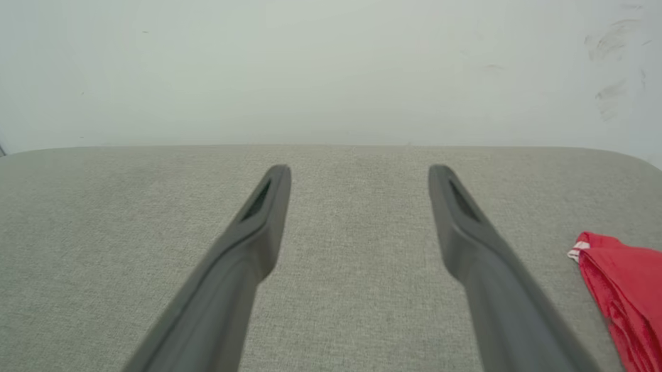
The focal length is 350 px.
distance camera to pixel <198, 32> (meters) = 0.649
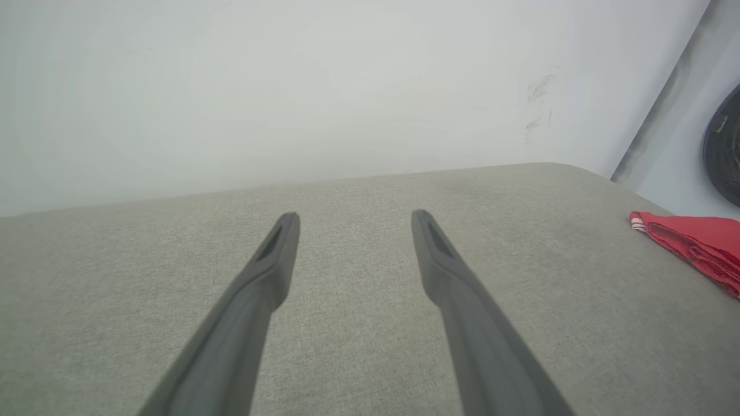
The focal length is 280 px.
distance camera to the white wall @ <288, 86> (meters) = 0.506
